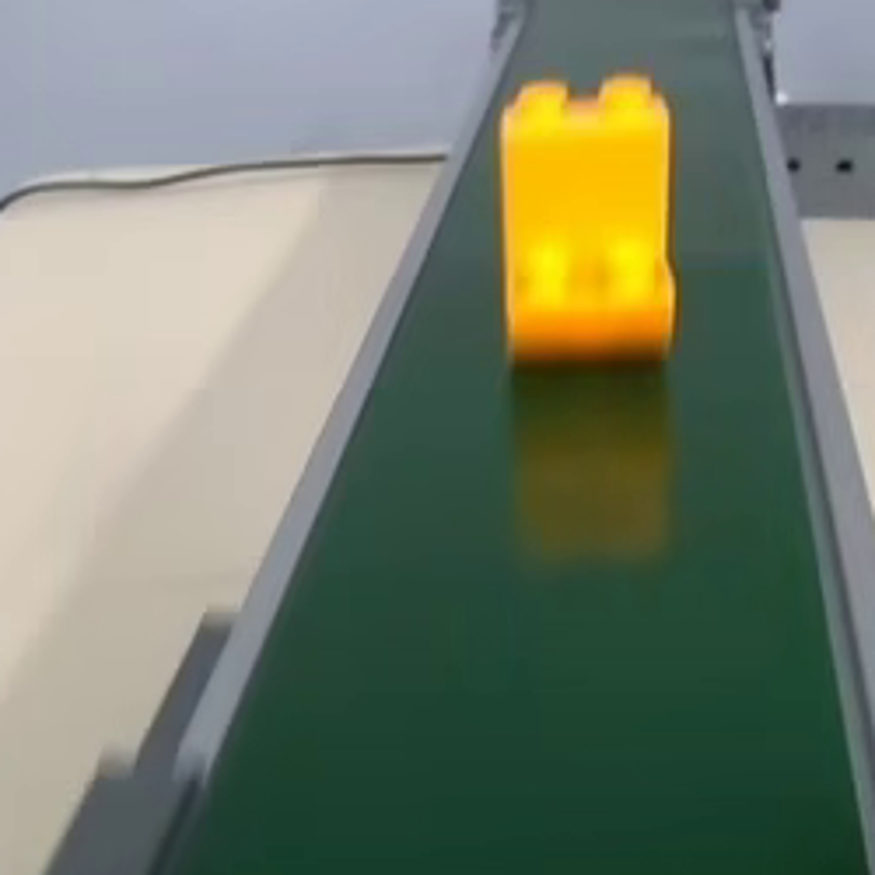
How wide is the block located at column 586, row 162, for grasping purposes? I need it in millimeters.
28 millimetres

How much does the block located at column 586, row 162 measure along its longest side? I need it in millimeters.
47 millimetres

